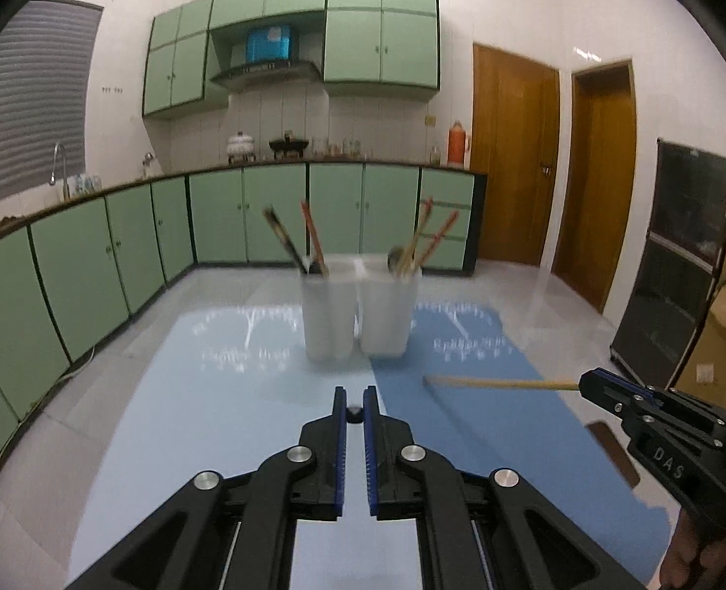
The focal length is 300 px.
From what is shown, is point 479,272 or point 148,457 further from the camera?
point 479,272

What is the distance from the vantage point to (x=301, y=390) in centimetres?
34.2

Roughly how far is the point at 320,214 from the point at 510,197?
1.690 meters

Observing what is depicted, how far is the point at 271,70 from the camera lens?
5.326 ft

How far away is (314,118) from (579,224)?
2535 mm

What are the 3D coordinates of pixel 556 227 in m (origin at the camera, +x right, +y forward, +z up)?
(1.826, 2.378, 0.665)

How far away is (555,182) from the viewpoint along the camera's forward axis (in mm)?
2282

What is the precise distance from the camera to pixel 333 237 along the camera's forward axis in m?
2.052

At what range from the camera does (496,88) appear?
1.956m

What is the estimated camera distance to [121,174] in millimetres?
1619

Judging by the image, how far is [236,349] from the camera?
406 mm

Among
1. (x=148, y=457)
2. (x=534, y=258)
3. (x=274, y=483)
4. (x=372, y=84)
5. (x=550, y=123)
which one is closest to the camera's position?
(x=274, y=483)

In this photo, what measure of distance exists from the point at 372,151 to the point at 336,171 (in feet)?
1.979

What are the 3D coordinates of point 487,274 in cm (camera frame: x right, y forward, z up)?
(99.6, 227.6, 17.8)

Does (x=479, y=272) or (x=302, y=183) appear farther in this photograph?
(x=479, y=272)

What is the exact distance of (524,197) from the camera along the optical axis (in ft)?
7.797

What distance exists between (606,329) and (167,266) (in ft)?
9.958

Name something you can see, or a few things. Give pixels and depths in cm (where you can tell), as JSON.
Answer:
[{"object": "wooden chopstick", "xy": [501, 384]}, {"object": "tabletop", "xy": [207, 357], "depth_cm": 38.3}]
